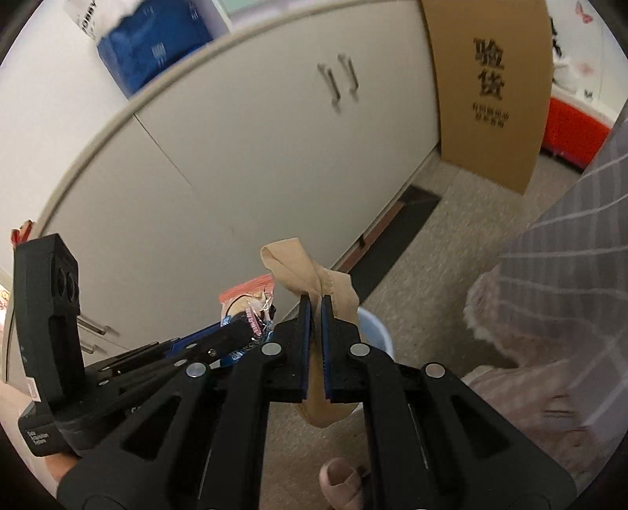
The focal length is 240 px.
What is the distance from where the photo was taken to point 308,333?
0.301 feet

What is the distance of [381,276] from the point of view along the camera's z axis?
2.572 feet

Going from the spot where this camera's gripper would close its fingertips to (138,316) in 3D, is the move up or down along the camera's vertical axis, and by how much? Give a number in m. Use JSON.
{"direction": "down", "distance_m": 0.113}

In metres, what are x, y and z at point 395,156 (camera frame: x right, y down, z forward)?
(0.263, -0.286, 0.740)

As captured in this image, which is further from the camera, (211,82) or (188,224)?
(188,224)

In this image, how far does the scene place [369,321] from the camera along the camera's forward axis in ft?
1.536

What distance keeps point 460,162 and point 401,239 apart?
0.484 meters

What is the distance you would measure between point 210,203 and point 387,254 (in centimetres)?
61.7

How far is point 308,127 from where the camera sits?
465 millimetres

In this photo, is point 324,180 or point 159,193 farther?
point 324,180

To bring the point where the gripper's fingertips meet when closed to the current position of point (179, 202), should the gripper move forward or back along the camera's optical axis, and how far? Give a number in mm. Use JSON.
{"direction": "forward", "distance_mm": 229}

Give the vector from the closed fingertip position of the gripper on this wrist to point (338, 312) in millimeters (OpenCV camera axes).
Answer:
(11, 0, -5)

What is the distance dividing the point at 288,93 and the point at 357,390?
46.8cm

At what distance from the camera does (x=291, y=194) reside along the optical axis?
522mm

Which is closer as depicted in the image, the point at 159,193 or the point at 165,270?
the point at 159,193

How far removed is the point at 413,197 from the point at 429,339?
55.8cm

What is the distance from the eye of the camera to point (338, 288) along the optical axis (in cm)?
13.0

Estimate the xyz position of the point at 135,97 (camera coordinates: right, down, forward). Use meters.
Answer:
(-0.256, -0.206, 0.226)

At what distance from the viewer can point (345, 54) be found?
42.0cm

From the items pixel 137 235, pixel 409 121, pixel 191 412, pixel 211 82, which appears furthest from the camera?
pixel 409 121

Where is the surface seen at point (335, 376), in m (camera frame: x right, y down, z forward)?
(0.006, 0.043, 0.069)

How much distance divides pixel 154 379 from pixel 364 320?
1.464ft

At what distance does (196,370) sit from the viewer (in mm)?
64

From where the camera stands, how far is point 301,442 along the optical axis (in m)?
0.548

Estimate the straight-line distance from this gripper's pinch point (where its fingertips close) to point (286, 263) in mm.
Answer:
30

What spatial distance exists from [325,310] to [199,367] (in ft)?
0.197

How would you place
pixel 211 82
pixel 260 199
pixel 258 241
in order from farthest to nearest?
1. pixel 258 241
2. pixel 260 199
3. pixel 211 82
